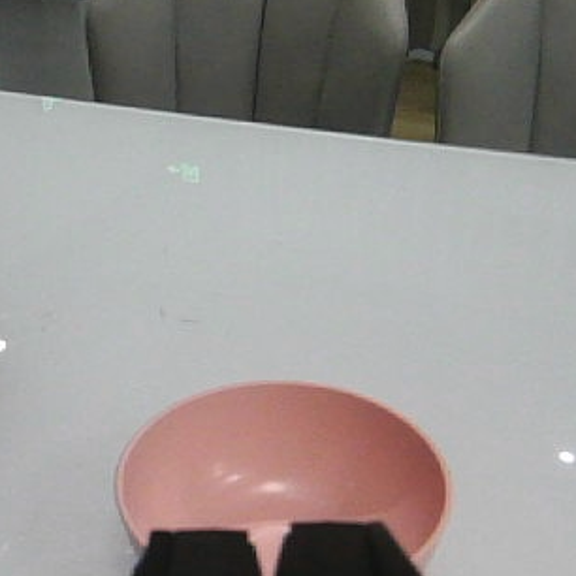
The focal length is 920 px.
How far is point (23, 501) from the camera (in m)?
0.444
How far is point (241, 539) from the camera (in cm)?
11.0
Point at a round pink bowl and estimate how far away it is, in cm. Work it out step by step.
Pixel: (266, 458)
Edge pixels: (121, 507), (439, 456)
Size in the image = √((439 - 121)² + (507 - 456)²) = 322 px
Real size ≈ 13.6 cm
Depth = focal length × real size / size in the image = 920 × 13.6 / 322 = 38.9 cm
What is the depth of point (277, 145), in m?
0.881
